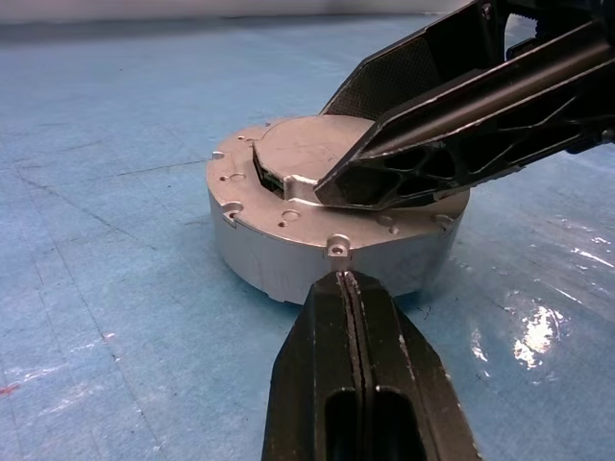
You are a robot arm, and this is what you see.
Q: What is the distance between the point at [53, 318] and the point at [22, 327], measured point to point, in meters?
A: Roughly 0.008 meters.
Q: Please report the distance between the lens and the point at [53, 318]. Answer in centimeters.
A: The point at [53, 318] sits about 11.9 centimeters away.
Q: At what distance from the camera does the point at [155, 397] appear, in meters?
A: Around 0.102 meters.
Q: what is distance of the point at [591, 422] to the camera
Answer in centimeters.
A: Depth: 10.6 centimeters.
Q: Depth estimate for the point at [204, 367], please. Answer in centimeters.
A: The depth is 11.0 centimeters.
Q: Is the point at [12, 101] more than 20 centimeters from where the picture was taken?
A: Yes
